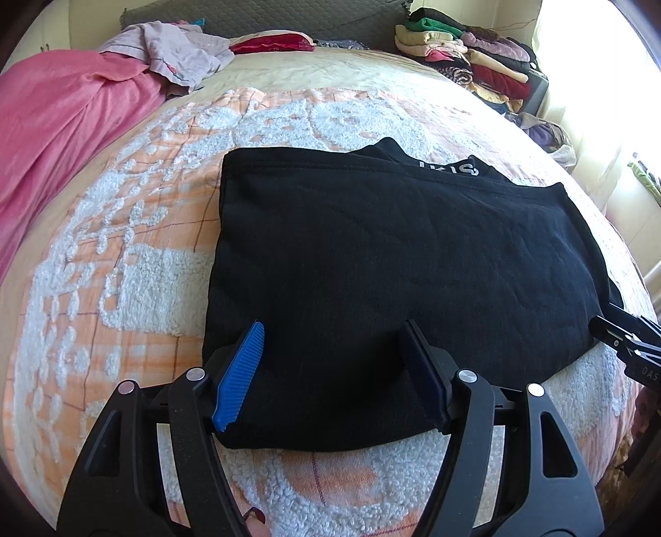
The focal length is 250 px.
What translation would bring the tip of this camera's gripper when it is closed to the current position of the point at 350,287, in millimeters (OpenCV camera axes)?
(11, -22, 2)

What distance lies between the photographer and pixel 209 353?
0.11m

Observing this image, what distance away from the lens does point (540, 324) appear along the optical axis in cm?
12.8

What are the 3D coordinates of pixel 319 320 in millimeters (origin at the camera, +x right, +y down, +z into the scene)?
(-5, 28, 122)

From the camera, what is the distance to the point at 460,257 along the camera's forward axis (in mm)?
155

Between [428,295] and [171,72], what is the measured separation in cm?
72.4

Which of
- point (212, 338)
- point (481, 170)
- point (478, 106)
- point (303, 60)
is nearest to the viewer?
point (212, 338)

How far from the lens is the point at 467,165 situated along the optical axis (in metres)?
0.25

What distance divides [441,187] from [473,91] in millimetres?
1540

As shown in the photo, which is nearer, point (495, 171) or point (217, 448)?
point (217, 448)

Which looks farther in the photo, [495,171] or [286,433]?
[495,171]

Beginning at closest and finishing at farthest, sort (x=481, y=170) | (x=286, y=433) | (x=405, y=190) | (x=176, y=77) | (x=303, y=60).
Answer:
1. (x=286, y=433)
2. (x=405, y=190)
3. (x=481, y=170)
4. (x=176, y=77)
5. (x=303, y=60)

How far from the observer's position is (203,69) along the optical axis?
507 mm

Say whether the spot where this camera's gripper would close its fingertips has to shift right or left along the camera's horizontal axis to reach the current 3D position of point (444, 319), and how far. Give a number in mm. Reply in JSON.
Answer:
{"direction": "right", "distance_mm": 63}

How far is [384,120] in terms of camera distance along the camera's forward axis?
0.35 meters

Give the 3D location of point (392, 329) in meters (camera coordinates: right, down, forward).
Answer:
(0.031, 0.033, 0.122)

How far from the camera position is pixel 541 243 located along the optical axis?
0.18m

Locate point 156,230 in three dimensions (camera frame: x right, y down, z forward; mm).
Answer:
(-145, -28, 177)

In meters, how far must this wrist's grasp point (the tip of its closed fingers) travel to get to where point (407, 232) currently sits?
0.08

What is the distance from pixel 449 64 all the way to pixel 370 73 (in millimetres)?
923

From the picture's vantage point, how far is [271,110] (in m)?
0.34

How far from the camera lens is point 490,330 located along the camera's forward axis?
0.411 feet

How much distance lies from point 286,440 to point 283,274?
85mm

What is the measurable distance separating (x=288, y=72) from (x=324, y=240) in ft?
2.30

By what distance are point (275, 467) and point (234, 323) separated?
0.258ft

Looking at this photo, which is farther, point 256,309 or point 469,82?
point 469,82

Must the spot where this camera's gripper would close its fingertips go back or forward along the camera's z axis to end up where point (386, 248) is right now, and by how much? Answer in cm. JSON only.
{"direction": "forward", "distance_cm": 2.0}
